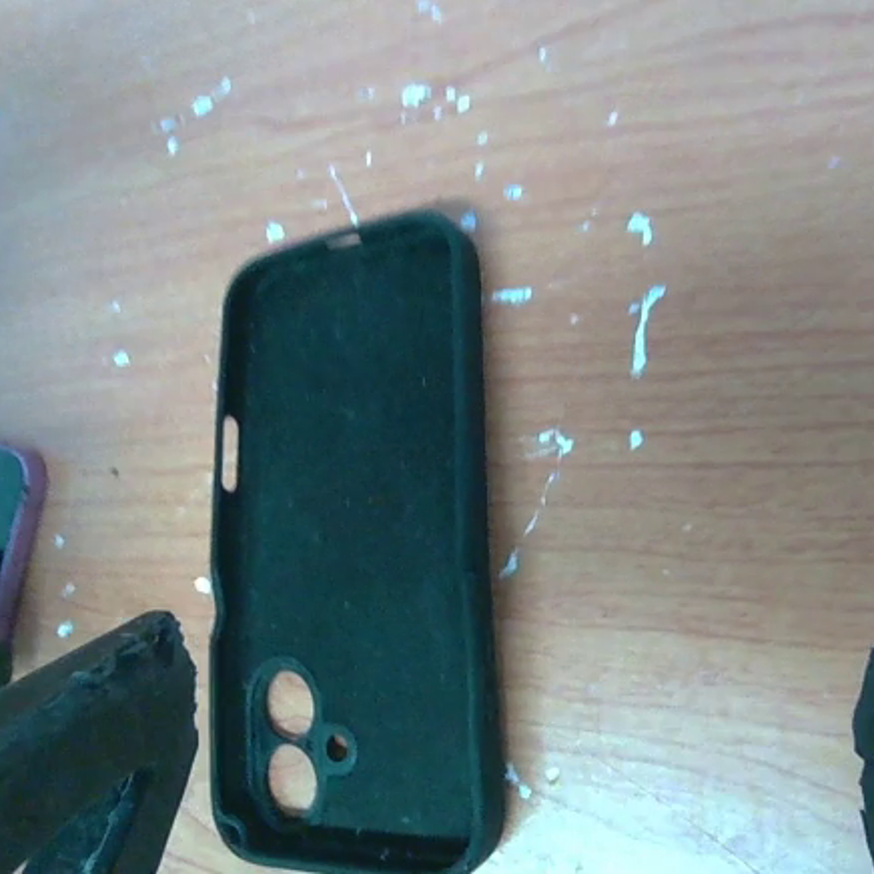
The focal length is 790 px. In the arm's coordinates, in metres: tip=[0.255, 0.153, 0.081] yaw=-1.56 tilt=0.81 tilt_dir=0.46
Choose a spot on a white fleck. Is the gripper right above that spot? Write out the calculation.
White fleck: at (654, 293)
Where the gripper would land: (680, 620)
Gap right in the picture ≈ -0.002 m
Gap up in the picture ≈ 0.070 m
Picture right, in the arm's axes = (cos(yaw), sin(yaw)) = (cos(-1.56), sin(-1.56)) = (0.011, -1.000)
Picture up, in the arm's axes = (-sin(yaw), cos(yaw)) = (1.000, 0.011)
Move = gap right * picture right + gap up * picture up = -0.002 * (0.011, -1.000) + 0.070 * (1.000, 0.011) = (0.070, 0.003) m
New position = tip + move = (0.255, 0.153) + (0.070, 0.003) = (0.325, 0.156) m
Distance to move = sqrt(0.070^2 + 0.003^2) = 0.070 m
Lined up (within 0.02 m)? 0.070 >= 0.02, so no
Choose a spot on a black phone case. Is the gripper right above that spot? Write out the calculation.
Black phone case: at (351, 582)
Where the gripper would land: (680, 620)
Gap right in the picture ≈ -0.079 m
Gap up in the picture ≈ 0.008 m
Picture right, in the arm's axes = (cos(yaw), sin(yaw)) = (cos(-1.56), sin(-1.56)) = (0.011, -1.000)
Picture up, in the arm's axes = (-sin(yaw), cos(yaw)) = (1.000, 0.011)
Move = gap right * picture right + gap up * picture up = -0.079 * (0.011, -1.000) + 0.008 * (1.000, 0.011) = (0.007, 0.079) m
New position = tip + move = (0.255, 0.153) + (0.007, 0.079) = (0.262, 0.232) m
Distance to move = sqrt(0.007^2 + 0.079^2) = 0.079 m
Lined up (within 0.02 m)? 0.079 >= 0.02, so no
